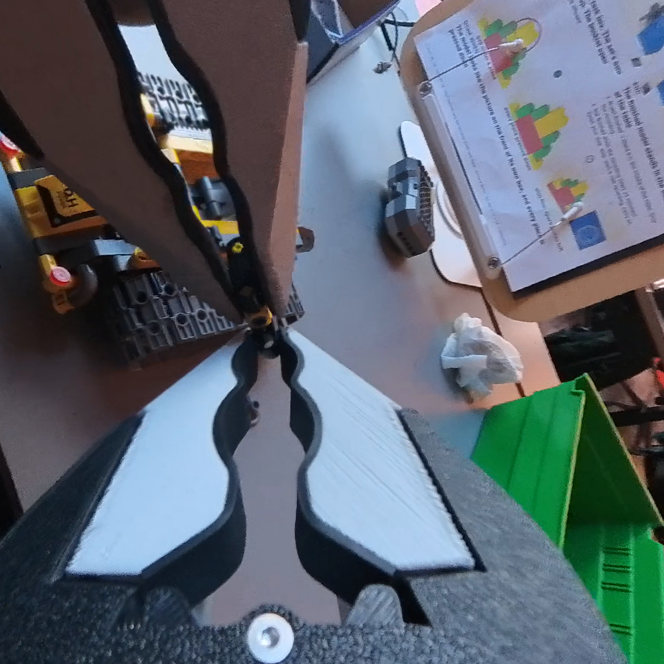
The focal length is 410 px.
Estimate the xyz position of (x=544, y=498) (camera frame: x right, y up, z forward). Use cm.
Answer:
(16.2, -13.5, 33.9)

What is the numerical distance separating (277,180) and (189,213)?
0.92 inches

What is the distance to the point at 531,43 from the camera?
462 mm

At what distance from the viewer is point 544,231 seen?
46.4 cm

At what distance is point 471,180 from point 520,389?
29.9cm

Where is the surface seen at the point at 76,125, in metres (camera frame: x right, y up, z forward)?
(-0.055, 0.043, 0.084)

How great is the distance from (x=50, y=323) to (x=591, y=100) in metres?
0.505

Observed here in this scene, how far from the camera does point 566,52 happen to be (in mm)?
456

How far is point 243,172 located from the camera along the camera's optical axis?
0.097 m

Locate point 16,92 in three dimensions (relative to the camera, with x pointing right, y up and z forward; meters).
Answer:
(-0.064, 0.047, 0.079)

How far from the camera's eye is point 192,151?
0.214 meters

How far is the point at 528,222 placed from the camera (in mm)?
464

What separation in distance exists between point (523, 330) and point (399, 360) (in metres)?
0.348

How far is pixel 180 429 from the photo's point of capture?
0.085 metres

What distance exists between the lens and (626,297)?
1709 millimetres

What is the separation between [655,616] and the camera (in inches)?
16.24
